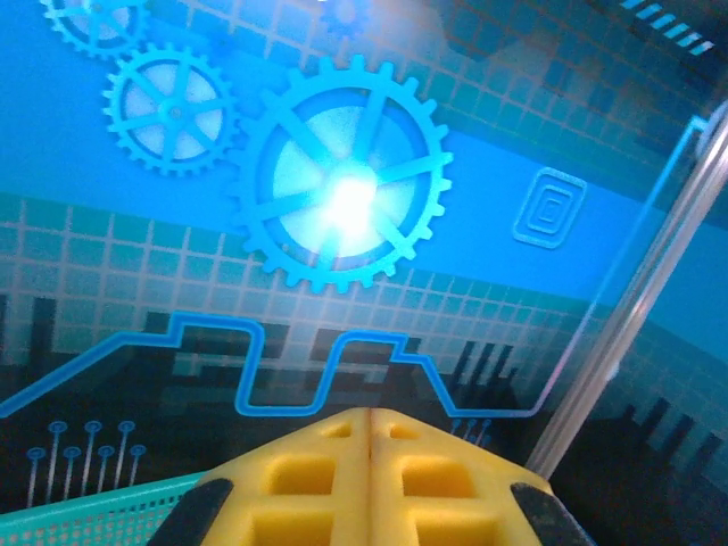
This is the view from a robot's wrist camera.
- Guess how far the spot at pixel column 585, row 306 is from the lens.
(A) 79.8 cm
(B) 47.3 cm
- (A)
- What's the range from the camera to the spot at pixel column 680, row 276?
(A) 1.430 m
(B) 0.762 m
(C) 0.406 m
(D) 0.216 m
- (B)
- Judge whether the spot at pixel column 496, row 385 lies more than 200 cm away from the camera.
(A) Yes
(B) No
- (B)
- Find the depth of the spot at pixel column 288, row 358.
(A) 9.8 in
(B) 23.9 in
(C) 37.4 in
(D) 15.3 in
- (B)
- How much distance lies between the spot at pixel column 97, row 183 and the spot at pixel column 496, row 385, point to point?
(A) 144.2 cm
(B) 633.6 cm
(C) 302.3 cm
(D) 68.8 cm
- (D)
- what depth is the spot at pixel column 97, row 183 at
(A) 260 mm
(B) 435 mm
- (B)
